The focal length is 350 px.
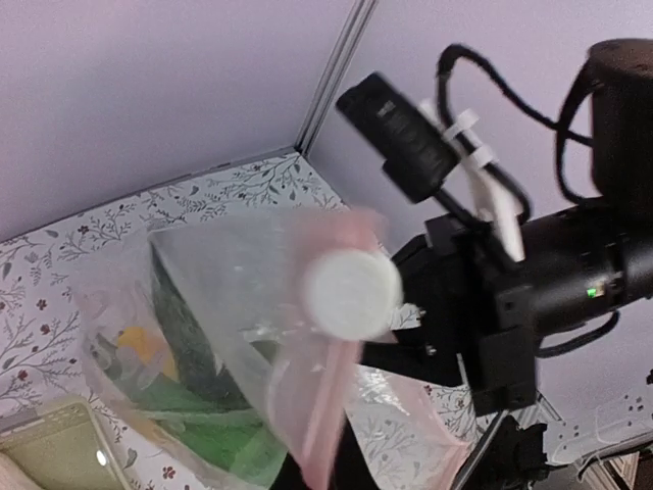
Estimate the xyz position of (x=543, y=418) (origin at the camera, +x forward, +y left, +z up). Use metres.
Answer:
(0.569, -0.464, -0.375)

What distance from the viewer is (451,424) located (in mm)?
504

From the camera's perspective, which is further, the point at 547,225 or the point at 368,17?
the point at 368,17

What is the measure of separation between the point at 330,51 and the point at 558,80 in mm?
436

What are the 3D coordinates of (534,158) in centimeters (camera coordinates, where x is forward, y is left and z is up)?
(48.2, -34.0, 13.2)

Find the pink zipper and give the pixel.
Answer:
[329, 404]

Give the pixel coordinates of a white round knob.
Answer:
[352,292]

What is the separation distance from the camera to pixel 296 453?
67mm

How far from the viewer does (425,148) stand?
4.71 inches

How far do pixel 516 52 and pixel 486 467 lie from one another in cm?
67.7

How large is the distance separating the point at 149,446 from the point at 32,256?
33.8 centimetres

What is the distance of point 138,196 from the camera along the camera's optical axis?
55.5 centimetres

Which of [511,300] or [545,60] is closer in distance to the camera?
[511,300]

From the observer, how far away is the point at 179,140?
0.56 metres

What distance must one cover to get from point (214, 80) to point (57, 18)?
0.28 meters

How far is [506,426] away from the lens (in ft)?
1.71

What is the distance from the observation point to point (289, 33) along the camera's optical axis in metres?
0.53

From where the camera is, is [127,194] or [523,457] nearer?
[523,457]

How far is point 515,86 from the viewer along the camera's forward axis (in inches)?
18.01
